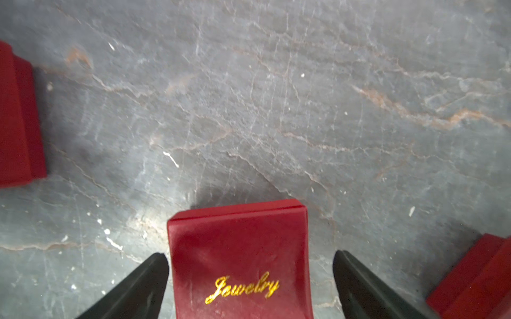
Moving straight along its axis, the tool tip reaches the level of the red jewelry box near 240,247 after 9mm.
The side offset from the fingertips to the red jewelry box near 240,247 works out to 6mm to the left.
